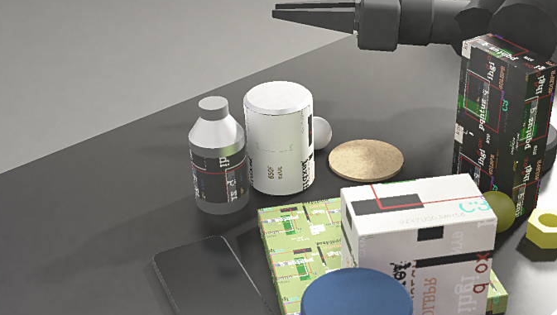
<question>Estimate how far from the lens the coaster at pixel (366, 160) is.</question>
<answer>In camera coordinates, the coaster at pixel (366, 160) has a depth of 0.904 m.</answer>
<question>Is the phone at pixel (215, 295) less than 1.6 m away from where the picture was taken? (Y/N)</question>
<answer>Y</answer>
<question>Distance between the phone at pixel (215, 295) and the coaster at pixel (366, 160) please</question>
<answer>From the phone at pixel (215, 295) to the coaster at pixel (366, 160) it is 0.279 m.</answer>
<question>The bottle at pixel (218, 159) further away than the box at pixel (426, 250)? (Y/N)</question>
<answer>Y</answer>
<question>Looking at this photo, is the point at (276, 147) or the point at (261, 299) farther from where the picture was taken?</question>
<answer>Comparing the point at (276, 147) with the point at (261, 299), the object at greater depth is the point at (276, 147).</answer>
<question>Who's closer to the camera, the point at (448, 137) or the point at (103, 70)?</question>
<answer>When the point at (448, 137) and the point at (103, 70) are compared by distance to the camera, the closer is the point at (448, 137).</answer>
